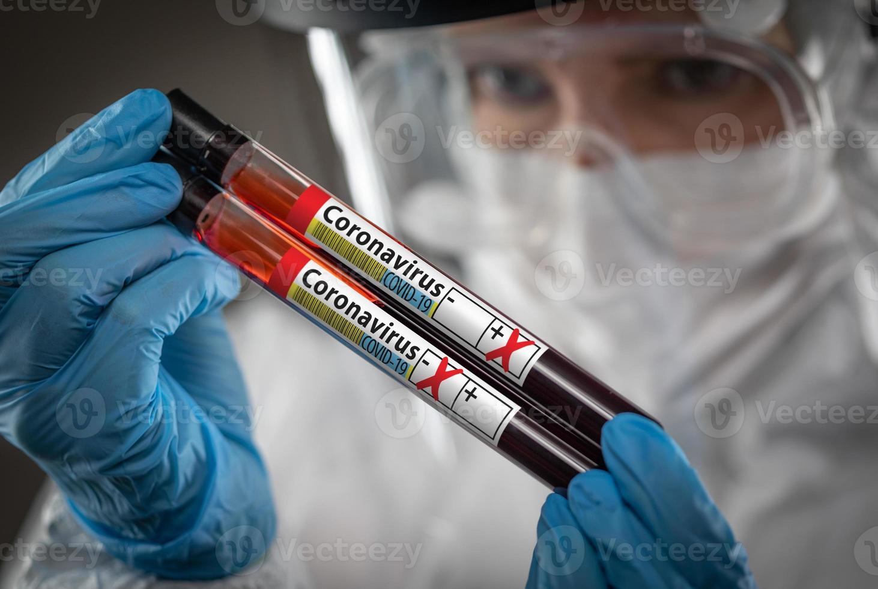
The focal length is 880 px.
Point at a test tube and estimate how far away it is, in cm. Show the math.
Pixel: (391, 268)
Edges: (170, 100), (648, 416)
Size in the image = √((648 - 170)² + (416 - 100)²) = 573 px
True size ≈ 11.8 cm
Depth = focal length · true size / size in the image = 880 · 11.8 / 573 = 18.1 cm
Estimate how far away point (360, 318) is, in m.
0.179
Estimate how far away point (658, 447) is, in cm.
17.6
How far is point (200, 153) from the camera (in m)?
0.182
